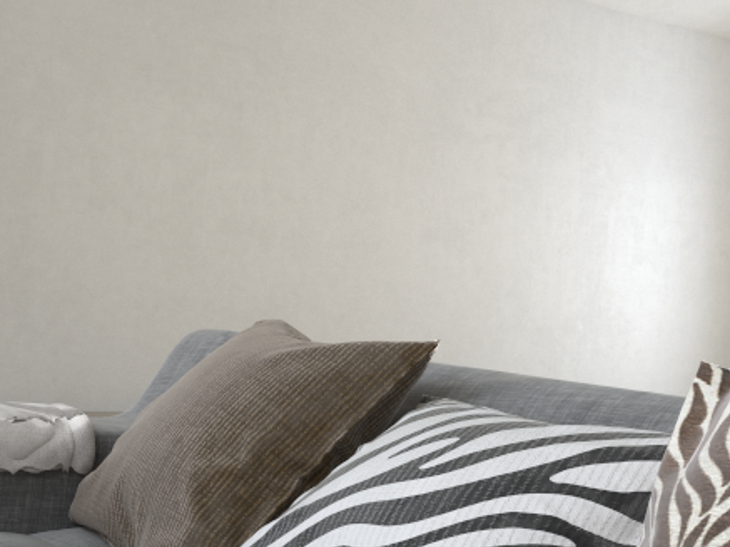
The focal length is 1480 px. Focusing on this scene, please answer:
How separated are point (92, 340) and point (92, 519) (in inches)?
237

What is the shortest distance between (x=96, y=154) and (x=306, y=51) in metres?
1.43

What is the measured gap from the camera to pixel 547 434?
4.88ft

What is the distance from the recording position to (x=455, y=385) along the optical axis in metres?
1.89

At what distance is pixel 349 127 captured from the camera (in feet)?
29.0

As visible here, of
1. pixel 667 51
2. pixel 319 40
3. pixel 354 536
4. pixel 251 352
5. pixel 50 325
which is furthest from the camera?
pixel 667 51

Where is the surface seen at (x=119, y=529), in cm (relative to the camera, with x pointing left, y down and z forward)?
(31, 33, 197)

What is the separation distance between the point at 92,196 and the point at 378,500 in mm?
6644

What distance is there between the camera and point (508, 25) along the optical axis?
9495 mm

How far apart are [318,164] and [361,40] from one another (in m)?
0.80

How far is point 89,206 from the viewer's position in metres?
7.95

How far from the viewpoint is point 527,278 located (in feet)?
31.7

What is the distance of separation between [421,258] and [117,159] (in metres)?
2.06

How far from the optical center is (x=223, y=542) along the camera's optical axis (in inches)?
69.0

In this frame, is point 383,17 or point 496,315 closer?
point 383,17

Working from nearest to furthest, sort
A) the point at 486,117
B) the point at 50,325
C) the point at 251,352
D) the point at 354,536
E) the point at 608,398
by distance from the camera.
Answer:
1. the point at 354,536
2. the point at 608,398
3. the point at 251,352
4. the point at 50,325
5. the point at 486,117

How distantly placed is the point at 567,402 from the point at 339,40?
7219 mm

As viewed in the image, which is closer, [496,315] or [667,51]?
[496,315]

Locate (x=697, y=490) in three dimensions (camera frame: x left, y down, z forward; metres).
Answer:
(-0.25, 0.16, 1.08)

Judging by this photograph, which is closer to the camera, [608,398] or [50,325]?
[608,398]

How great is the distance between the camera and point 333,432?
5.93ft

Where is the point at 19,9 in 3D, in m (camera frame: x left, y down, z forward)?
(1.71, -1.32, 7.69)

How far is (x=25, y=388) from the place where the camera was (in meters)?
7.80
